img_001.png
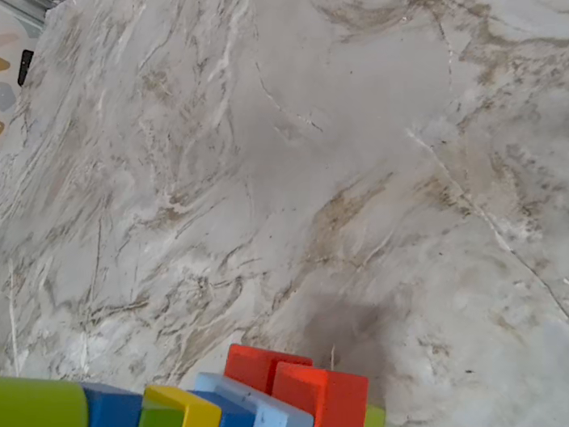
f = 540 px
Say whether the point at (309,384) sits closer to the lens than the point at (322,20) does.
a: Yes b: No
a
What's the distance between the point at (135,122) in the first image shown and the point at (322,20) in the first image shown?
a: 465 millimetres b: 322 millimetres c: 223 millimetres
c
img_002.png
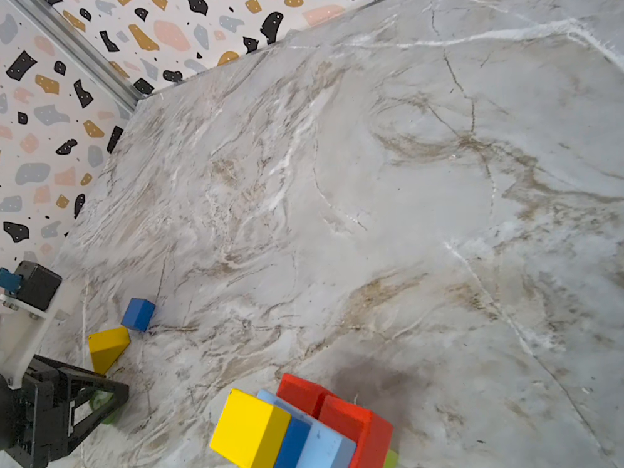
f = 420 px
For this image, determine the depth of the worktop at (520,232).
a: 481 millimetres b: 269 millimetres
b
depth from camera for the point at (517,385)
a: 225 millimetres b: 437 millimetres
a
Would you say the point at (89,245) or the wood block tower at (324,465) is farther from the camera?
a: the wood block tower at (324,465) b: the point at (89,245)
b
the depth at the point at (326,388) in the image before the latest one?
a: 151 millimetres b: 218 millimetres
b
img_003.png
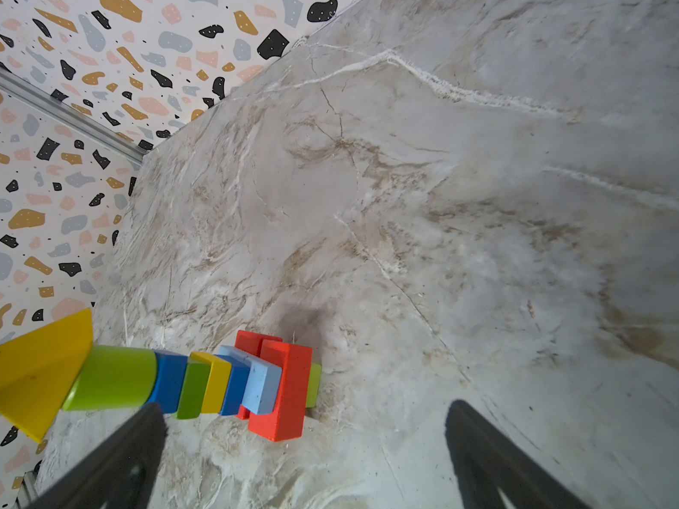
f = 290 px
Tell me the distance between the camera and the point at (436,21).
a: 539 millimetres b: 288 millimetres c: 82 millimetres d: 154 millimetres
b
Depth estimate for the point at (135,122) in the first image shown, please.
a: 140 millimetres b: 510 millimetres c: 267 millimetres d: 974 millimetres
b
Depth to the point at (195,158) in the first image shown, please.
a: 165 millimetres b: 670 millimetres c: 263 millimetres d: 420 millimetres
d
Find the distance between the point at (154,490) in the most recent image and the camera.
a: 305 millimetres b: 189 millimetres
a
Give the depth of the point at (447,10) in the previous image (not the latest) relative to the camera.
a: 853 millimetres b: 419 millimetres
b
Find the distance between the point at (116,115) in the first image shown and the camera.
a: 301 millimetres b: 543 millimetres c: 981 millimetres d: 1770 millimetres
b
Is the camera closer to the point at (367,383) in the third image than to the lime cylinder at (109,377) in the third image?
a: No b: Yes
a
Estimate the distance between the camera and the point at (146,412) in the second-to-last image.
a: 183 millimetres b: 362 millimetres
b
